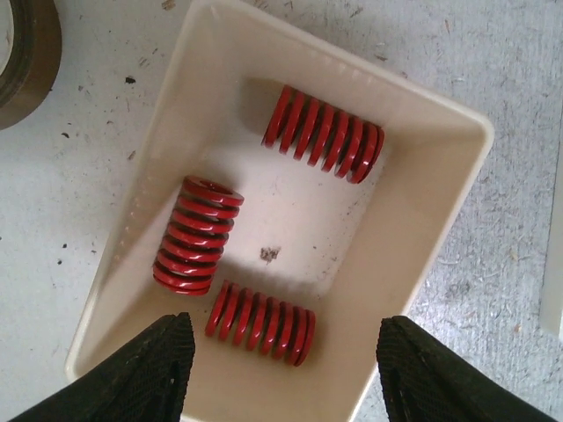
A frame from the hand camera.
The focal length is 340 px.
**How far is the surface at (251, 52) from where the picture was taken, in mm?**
around 134 millimeters

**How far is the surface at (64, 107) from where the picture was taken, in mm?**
around 173 millimeters

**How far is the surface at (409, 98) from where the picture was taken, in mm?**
around 116 millimeters

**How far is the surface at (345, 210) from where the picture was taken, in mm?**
around 188 millimeters

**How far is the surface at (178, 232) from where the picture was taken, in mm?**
around 156 millimeters

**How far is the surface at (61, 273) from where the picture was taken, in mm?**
around 188 millimeters

